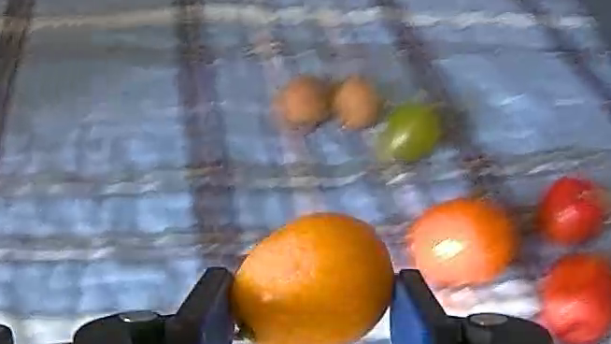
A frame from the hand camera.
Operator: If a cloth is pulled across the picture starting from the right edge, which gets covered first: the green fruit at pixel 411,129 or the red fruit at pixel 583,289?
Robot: the red fruit
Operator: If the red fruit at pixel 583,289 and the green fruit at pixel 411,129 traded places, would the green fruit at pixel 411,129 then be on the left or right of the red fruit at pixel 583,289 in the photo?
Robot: right
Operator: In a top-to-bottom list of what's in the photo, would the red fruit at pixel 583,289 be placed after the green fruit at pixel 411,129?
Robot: yes
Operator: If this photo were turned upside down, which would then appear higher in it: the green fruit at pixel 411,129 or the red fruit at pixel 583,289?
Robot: the red fruit
